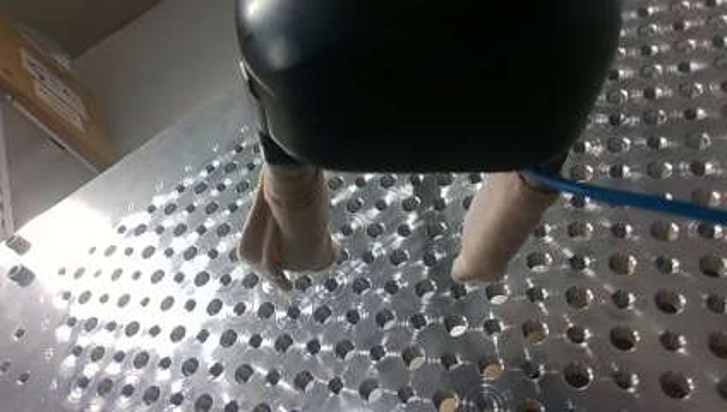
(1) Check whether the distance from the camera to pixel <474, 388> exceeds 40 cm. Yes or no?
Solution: no
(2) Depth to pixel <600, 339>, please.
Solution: 17.6 cm
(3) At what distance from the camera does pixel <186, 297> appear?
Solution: 25.1 cm
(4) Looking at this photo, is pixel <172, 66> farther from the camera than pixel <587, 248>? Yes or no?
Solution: yes
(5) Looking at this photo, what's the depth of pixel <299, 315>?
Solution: 22.5 cm
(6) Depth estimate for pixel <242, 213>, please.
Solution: 27.1 cm
